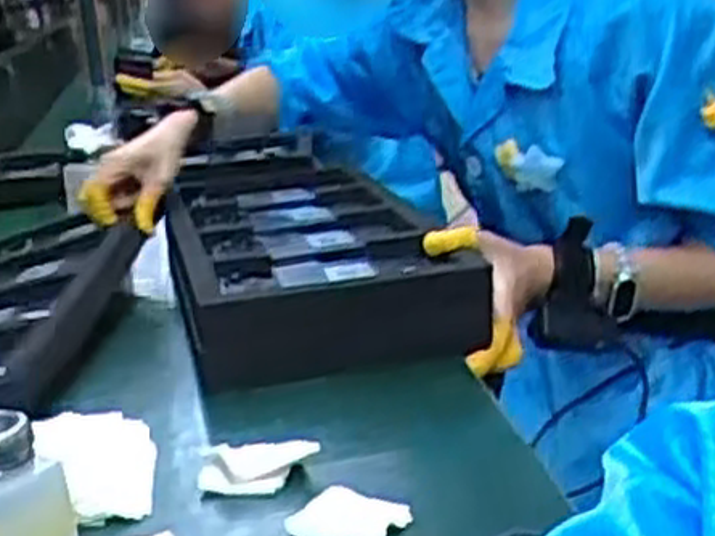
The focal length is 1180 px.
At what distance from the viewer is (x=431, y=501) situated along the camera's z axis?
631 millimetres

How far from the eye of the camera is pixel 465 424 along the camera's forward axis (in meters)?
0.725

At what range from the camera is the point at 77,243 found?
3.449ft

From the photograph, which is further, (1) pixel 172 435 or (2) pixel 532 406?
(2) pixel 532 406

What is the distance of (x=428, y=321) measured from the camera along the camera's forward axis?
83.0cm

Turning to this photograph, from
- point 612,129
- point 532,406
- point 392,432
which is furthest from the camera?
point 532,406

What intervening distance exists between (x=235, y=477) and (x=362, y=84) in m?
0.551

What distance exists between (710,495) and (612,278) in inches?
22.69

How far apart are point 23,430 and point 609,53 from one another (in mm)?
554

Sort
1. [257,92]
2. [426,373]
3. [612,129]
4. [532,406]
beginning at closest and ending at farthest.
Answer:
[426,373], [612,129], [532,406], [257,92]

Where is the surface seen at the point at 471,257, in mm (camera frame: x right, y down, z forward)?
(81, -7, 842)

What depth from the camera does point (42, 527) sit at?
0.531 meters

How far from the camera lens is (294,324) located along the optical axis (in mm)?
817

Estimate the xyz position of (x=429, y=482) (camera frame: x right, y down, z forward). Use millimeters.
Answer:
(40, 118, 650)

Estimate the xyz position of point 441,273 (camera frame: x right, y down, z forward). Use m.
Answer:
(0.059, 0.004, 0.828)

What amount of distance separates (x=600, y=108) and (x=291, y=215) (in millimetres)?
301

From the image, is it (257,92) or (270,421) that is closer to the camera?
(270,421)

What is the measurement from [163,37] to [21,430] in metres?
1.569

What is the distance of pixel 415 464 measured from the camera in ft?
2.214

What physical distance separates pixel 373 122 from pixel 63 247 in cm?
32.8

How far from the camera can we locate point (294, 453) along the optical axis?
683mm

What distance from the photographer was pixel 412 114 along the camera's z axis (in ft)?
3.874
